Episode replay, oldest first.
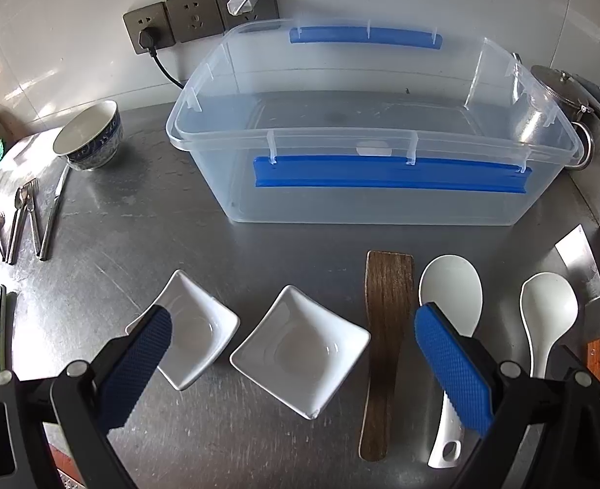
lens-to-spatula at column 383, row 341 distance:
10.3 inches
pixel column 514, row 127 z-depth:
12.7 inches
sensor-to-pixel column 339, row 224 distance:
13.3 inches
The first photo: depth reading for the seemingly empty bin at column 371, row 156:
8.6 inches
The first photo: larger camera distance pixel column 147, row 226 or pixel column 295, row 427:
pixel column 147, row 226
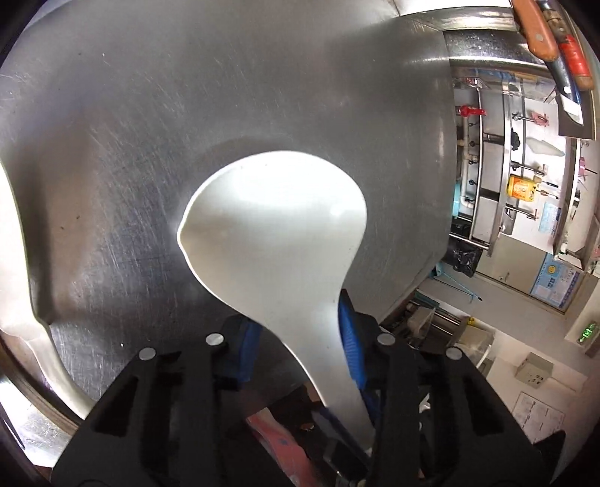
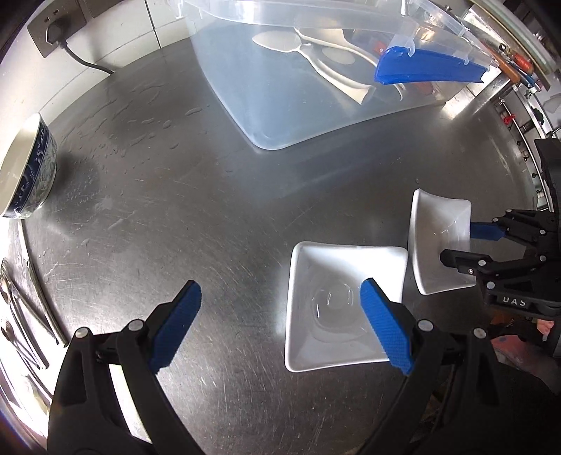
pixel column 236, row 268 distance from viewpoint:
7.5 inches
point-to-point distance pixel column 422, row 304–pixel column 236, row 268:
7.8 inches
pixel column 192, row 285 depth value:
4.3 inches
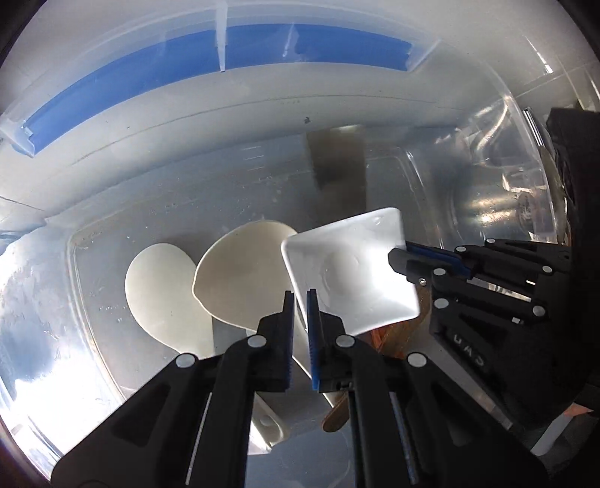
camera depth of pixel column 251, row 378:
2.4 inches
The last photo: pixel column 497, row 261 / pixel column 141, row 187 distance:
10.3 inches
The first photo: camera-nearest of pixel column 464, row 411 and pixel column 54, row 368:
pixel column 464, row 411
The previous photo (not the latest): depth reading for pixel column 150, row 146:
8.2 inches
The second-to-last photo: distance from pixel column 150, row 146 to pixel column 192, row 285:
7.5 inches
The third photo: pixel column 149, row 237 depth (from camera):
7.4 inches
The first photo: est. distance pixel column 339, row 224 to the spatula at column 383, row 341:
5.5 inches
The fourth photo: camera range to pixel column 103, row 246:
5.7 inches
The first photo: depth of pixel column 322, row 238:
13.0 inches
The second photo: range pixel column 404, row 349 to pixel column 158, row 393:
3.3 inches
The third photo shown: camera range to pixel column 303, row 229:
8.1 inches
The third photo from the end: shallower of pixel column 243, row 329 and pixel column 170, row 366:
pixel column 170, row 366
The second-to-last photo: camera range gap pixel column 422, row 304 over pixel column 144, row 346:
4.9 inches
